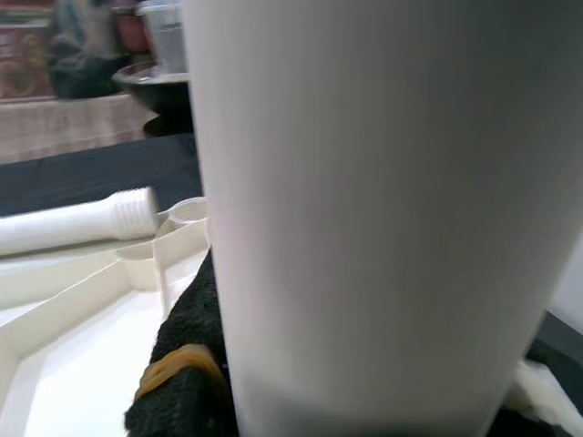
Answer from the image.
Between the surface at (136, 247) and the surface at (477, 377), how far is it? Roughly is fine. roughly 22 cm
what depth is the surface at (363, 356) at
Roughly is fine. roughly 6 cm
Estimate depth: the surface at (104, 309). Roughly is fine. roughly 23 cm
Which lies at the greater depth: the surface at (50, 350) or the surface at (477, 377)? the surface at (50, 350)
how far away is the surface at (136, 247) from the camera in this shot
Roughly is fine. roughly 24 cm
